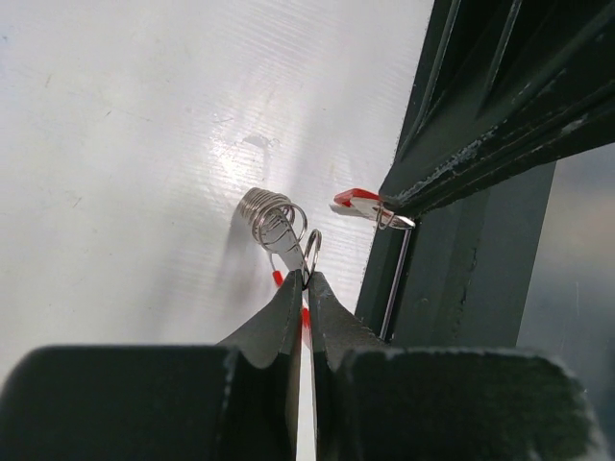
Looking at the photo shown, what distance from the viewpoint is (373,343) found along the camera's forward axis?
0.080 meters

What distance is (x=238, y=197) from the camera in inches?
11.57

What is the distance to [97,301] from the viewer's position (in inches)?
10.49

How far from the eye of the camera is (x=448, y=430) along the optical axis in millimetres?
29

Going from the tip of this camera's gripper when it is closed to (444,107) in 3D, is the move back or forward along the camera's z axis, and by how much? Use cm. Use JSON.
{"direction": "back", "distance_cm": 3.8}

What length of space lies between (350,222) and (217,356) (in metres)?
0.290

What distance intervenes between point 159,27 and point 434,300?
314 millimetres

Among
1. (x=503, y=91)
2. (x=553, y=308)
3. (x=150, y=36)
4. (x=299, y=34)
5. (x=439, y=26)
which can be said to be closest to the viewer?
(x=503, y=91)

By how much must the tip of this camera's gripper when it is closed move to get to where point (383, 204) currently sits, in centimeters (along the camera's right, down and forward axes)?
(2.6, -2.8, -2.7)

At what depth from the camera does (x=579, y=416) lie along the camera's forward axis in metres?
0.031

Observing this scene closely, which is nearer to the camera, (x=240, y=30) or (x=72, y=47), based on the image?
(x=72, y=47)

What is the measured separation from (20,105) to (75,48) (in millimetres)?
55

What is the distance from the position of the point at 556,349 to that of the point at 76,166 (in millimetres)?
457

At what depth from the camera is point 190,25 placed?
0.286 metres

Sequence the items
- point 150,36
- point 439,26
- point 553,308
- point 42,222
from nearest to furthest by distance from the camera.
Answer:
point 42,222, point 150,36, point 439,26, point 553,308

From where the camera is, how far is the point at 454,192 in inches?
4.30

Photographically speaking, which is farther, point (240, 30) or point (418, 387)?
point (240, 30)

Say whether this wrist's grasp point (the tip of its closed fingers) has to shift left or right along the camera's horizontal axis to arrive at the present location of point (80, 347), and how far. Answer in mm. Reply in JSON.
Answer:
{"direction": "left", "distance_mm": 19}

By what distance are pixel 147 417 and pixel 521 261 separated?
394 mm

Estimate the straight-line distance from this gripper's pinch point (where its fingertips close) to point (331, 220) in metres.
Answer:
0.169

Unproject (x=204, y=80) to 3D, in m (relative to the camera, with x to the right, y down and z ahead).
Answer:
(-0.081, -0.120, 0.288)

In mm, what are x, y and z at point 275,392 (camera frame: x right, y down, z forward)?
(-4, 20, 48)

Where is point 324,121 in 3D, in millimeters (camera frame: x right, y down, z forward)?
(12, -96, 314)

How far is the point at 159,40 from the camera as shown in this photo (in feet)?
0.918

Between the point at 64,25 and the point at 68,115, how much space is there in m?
0.064

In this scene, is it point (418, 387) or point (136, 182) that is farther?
point (136, 182)

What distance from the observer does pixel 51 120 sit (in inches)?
10.25
